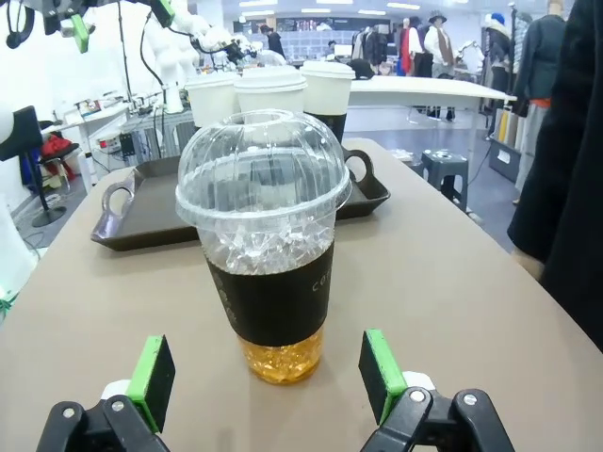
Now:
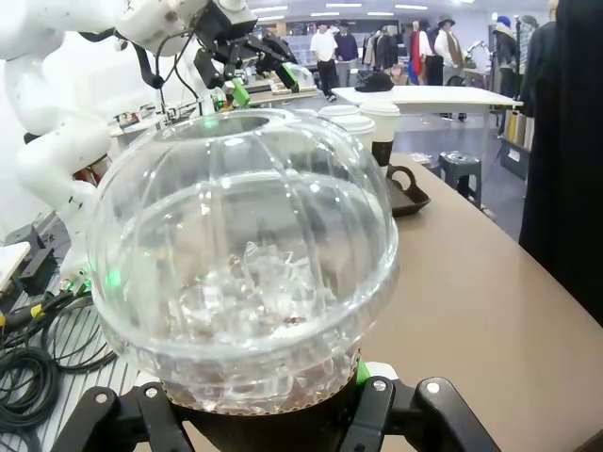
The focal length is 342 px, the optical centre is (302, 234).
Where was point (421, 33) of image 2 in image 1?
[411, 30]
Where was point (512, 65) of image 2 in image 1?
[504, 64]
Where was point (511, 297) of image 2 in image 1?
[508, 364]
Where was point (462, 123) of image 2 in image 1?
[450, 123]
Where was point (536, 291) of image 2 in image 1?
[550, 351]
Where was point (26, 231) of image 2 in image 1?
out of view
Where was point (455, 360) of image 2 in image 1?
out of view
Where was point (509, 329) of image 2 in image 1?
hidden
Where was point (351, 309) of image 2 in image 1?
moved
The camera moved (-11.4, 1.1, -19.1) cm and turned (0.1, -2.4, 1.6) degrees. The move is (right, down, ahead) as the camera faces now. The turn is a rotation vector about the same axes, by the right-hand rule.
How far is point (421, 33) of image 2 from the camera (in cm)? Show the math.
Same point in image 1: (411, 30)
Lens distortion: too large to triangulate
Estimated depth ≈ 471.4 cm
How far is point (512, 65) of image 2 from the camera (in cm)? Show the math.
Same point in image 1: (504, 64)
Lens distortion: too large to triangulate
Estimated depth ≈ 313.9 cm
